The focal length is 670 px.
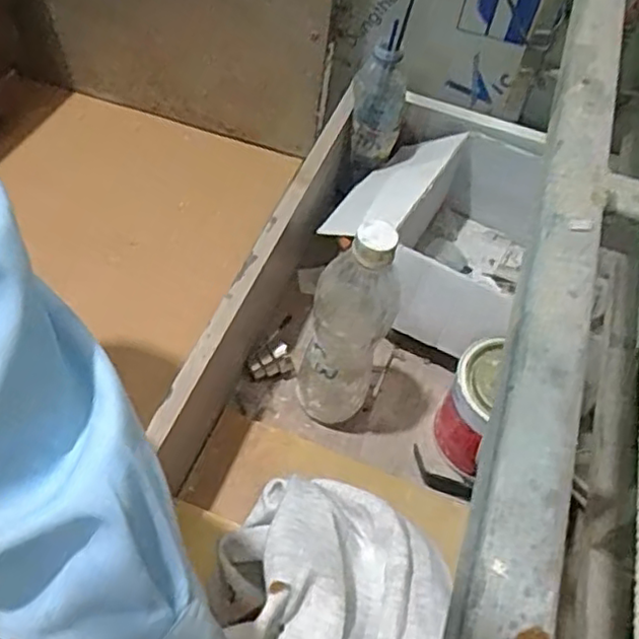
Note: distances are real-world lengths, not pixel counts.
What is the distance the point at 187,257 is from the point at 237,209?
0.137 metres

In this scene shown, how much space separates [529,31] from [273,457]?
0.513 m

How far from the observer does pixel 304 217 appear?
763 millimetres

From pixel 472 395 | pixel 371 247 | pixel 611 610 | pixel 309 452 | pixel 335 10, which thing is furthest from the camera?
pixel 335 10

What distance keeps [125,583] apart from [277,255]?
542 mm

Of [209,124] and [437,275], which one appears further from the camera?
[209,124]

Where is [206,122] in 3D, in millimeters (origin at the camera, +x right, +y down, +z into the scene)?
(-159, -278, 925)

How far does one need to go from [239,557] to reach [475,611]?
15.21 inches

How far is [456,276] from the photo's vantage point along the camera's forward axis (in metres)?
0.653

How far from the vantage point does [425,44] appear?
0.765 metres

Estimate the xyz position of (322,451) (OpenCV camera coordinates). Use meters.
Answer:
(0.002, 0.127, 0.656)

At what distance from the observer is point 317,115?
2.846 ft

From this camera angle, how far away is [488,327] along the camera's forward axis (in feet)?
2.201

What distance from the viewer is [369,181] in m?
0.778

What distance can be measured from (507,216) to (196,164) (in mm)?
456

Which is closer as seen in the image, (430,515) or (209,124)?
(430,515)

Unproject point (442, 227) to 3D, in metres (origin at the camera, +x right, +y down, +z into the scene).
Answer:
(0.148, -0.111, 0.811)

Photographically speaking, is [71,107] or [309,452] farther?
[71,107]

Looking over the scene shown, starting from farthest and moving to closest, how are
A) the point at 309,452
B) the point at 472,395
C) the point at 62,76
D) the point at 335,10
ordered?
the point at 62,76 → the point at 335,10 → the point at 309,452 → the point at 472,395

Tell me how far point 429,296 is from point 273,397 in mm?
187

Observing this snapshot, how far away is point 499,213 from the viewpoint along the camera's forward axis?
82.5 cm

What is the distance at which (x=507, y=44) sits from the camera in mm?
732

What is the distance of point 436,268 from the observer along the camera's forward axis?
653mm
